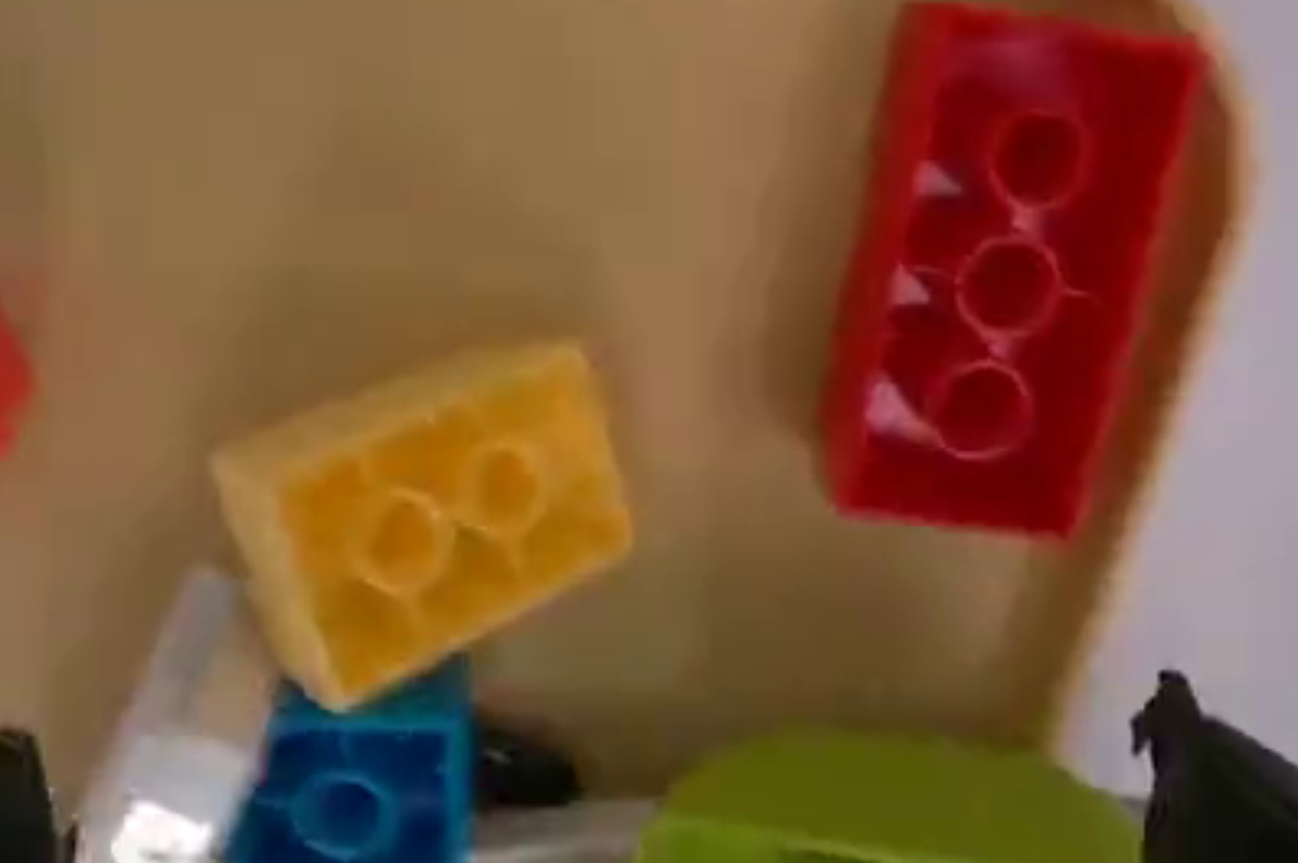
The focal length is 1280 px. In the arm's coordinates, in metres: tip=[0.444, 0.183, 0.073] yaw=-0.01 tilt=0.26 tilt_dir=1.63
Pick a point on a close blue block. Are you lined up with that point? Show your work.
Close blue block: at (354, 805)
Going straight down, the gripper lands at: (613, 458)
Error right in the image ~ -0.036 m
Error up in the image ~ -0.046 m
Image right, in the arm's axes = (cos(yaw), sin(yaw)) = (cos(-0.01), sin(-0.01)) = (1.000, -0.010)
Image up, in the arm's axes = (-sin(yaw), cos(yaw)) = (0.010, 1.000)
Move = error right * image right + error up * image up = -0.036 * (1.000, -0.010) + (-0.046) * (0.010, 1.000) = (-0.036, -0.046) m
Goal = tip + move = (0.444, 0.183) + (-0.036, -0.046) = (0.408, 0.137) m
Distance to move = sqrt((-0.036)**2 + (-0.046)**2) = 0.058 m
Lined up (within 0.02 m)? 0.058 >= 0.02, so no
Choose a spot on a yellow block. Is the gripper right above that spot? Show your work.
Yellow block: at (423, 511)
Going straight down, the gripper lands at: (613, 458)
Error right in the image ~ -0.025 m
Error up in the image ~ -0.003 m
Image right, in the arm's axes = (cos(yaw), sin(yaw)) = (cos(-0.01), sin(-0.01)) = (1.000, -0.010)
Image up, in the arm's axes = (-sin(yaw), cos(yaw)) = (0.010, 1.000)
Move = error right * image right + error up * image up = -0.025 * (1.000, -0.010) + (-0.003) * (0.010, 1.000) = (-0.025, -0.003) m
Goal = tip + move = (0.444, 0.183) + (-0.025, -0.003) = (0.419, 0.180) m
Distance to move = sqrt((-0.025)**2 + (-0.003)**2) = 0.025 m
Lined up (within 0.02 m)? 0.025 >= 0.02, so no
